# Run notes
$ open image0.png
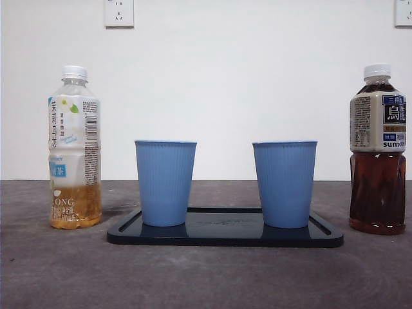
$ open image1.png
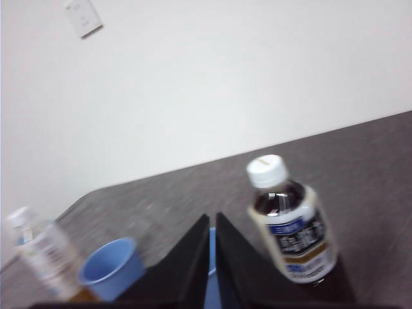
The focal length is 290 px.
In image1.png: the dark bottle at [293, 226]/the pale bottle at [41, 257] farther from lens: the pale bottle
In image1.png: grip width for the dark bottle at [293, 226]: 6 cm
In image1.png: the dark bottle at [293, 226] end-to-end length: 12 cm
